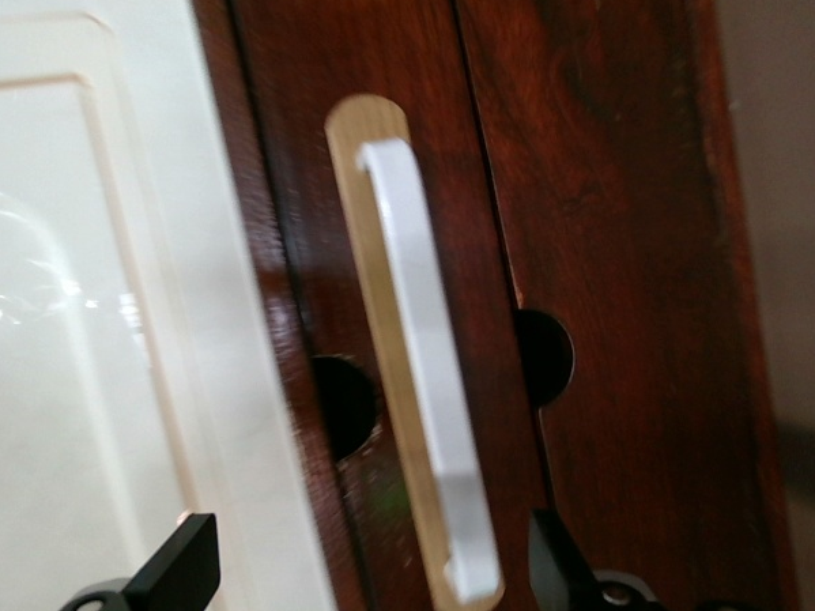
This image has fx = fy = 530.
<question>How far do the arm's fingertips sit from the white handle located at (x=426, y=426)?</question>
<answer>~3.0cm.</answer>
